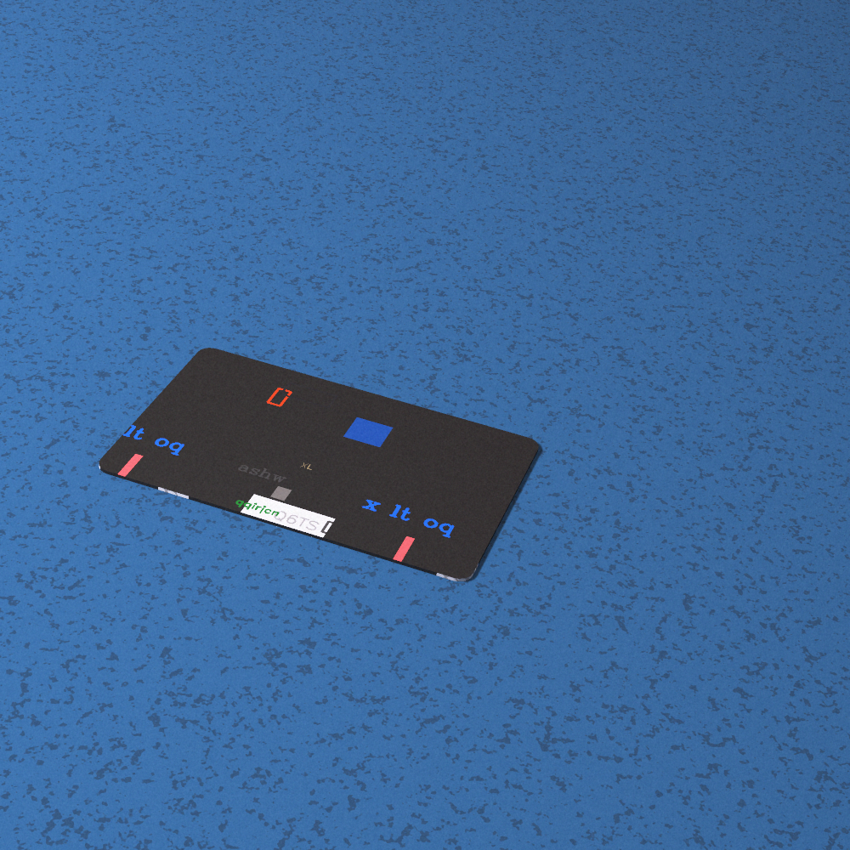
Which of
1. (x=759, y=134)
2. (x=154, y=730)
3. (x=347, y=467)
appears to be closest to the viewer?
(x=154, y=730)

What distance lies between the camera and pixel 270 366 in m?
0.389

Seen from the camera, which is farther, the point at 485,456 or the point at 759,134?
the point at 759,134

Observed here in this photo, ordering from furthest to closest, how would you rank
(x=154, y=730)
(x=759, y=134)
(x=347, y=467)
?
(x=759, y=134) > (x=347, y=467) > (x=154, y=730)

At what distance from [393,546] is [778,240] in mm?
185

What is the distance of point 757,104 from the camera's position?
542 mm

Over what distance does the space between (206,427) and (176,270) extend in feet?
0.230

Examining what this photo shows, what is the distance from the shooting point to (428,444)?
36.9 centimetres

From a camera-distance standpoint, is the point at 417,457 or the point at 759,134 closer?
the point at 417,457

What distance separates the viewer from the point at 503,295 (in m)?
0.427

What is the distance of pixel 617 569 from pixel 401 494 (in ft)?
0.163

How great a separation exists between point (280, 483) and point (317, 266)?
95 mm

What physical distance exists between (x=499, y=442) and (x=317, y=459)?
1.68 inches

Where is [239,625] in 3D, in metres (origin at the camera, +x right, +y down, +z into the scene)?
(-0.036, 0.039, 0.317)

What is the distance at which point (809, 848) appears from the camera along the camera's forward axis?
0.285m

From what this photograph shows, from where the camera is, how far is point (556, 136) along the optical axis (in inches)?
20.01

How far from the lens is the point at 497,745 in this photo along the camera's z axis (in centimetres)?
29.8

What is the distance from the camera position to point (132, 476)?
1.148 feet

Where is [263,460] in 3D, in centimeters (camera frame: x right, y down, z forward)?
(-3.6, 0.8, 35.9)

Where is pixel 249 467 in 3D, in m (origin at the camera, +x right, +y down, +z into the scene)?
(-0.038, 0.009, 0.356)

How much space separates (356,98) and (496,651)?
0.824 feet

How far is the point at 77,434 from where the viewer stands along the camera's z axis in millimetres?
362

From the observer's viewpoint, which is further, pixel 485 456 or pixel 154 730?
pixel 485 456
